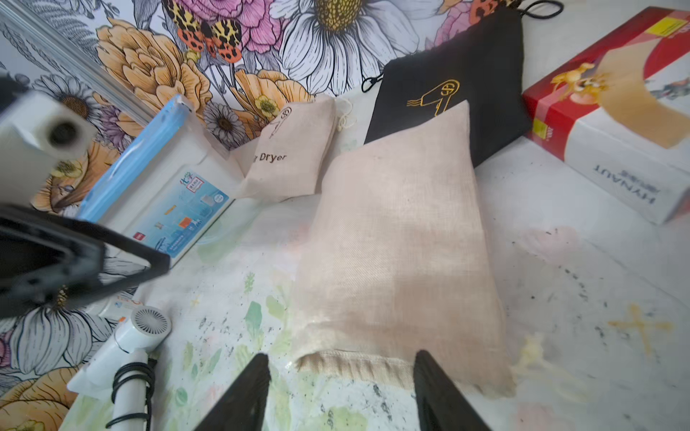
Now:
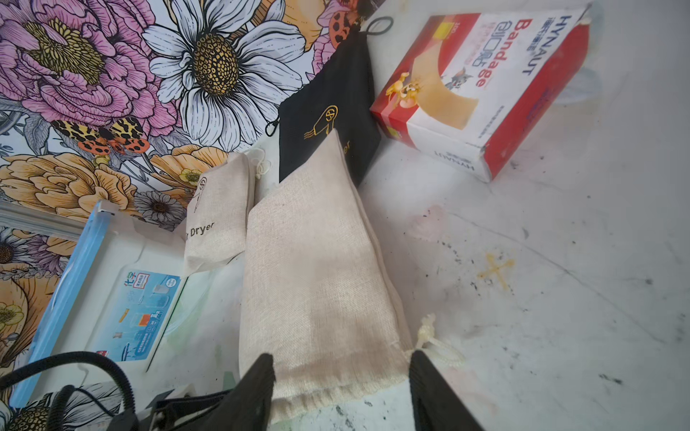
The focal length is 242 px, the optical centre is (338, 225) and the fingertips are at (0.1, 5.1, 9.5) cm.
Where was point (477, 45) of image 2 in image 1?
out of view
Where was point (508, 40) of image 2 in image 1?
out of view
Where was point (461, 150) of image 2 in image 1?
[654, 173]
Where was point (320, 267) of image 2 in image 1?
[412, 233]
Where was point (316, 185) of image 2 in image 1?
[428, 149]
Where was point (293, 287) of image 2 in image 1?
[376, 242]
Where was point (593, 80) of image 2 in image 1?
out of view
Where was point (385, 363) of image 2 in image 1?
[483, 370]
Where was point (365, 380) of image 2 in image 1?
[459, 377]
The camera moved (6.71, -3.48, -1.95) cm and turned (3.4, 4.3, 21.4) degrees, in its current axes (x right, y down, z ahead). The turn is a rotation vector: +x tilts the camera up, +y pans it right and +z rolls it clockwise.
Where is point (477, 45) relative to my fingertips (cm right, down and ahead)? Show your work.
Match in image 1: out of view, so can't triangulate
Depth by eye ≈ 20.1 cm
Right of the camera ≈ 11.6 cm
Down from the camera ≈ -14.0 cm
Offset = (right, down, depth) − fingertips = (11.6, -14.0, 20.1) − (0.1, 5.1, 9.5) = (11.5, -19.1, 10.6) cm
Is that point where the fingertips would close? no
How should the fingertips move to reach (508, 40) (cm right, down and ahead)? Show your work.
Match in image 1: out of view, so can't triangulate
Depth by eye ≈ 18.5 cm
Right of the camera ≈ 13.0 cm
Down from the camera ≈ -13.2 cm
Offset = (right, down, depth) − fingertips = (13.0, -13.2, 18.5) − (0.1, 5.1, 9.5) = (12.9, -18.3, 9.0) cm
Is that point where the fingertips would close? no
